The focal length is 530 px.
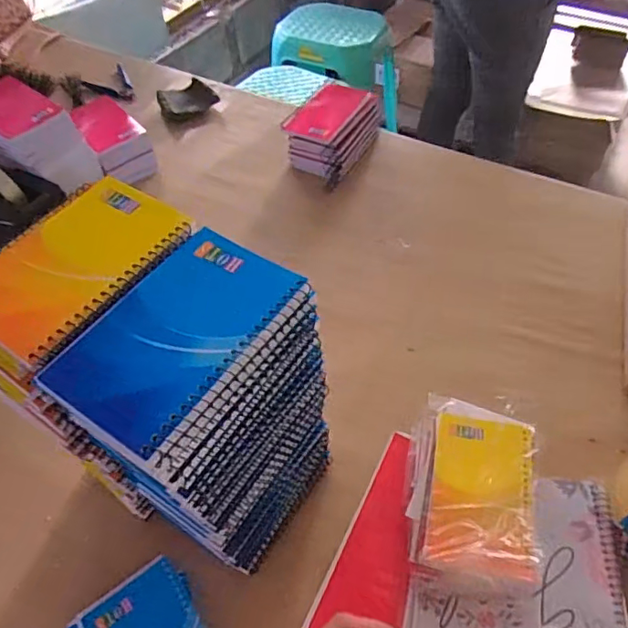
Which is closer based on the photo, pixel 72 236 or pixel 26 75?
pixel 72 236

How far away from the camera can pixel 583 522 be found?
449mm

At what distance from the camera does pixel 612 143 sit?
62.88 inches

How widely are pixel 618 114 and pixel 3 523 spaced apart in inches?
72.04

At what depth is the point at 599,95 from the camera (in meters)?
1.680

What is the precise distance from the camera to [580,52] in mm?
1770

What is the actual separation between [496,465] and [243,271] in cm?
27.9

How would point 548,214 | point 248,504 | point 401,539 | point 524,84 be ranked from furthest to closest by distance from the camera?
point 524,84, point 548,214, point 401,539, point 248,504

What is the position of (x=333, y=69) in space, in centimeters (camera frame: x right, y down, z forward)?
(5.6, -69.2, 150.3)

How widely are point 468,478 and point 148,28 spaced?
1508mm

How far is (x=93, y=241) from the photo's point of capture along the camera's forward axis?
349 millimetres

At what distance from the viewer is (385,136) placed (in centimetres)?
83.4

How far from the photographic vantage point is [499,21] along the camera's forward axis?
128.8 cm

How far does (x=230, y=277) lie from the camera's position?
0.314 metres

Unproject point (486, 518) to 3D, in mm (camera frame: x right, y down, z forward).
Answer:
(138, 163, 424)

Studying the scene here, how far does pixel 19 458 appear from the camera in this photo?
1.710 ft

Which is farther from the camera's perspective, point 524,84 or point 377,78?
point 377,78

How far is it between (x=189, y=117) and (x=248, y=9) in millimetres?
1116

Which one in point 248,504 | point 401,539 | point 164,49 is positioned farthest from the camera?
point 164,49

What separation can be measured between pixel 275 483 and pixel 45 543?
0.255m

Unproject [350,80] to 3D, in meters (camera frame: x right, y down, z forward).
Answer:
(0.108, -0.678, 1.542)

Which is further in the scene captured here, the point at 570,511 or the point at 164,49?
the point at 164,49

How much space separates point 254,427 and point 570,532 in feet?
0.987
